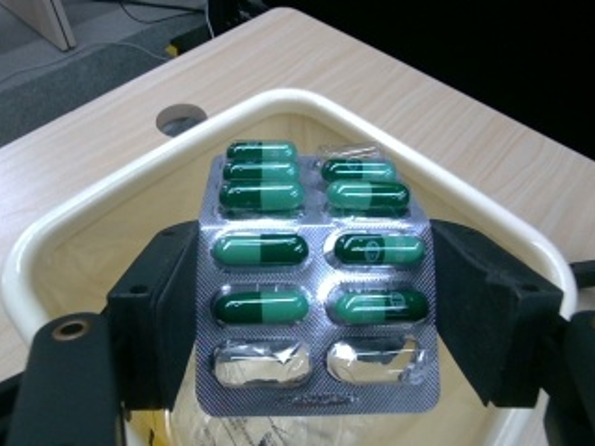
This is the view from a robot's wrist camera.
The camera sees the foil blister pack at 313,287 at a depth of 0.092 m.
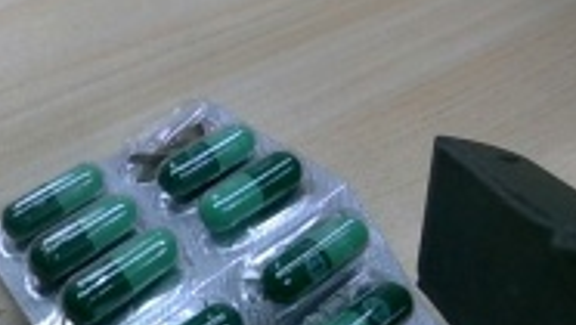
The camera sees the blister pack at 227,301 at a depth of 0.110 m.
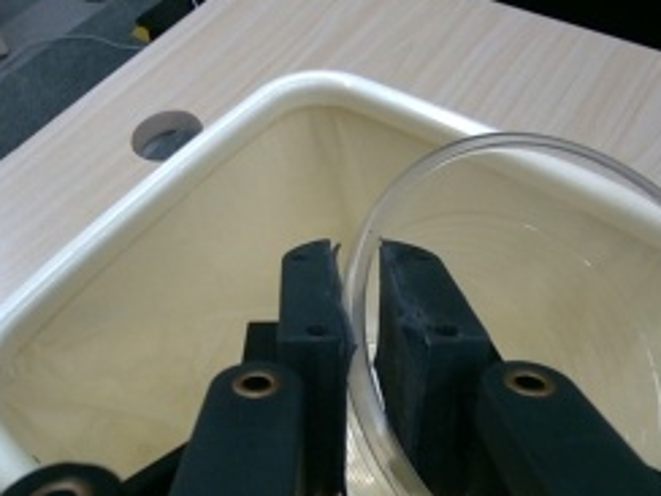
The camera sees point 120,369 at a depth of 0.188 m.
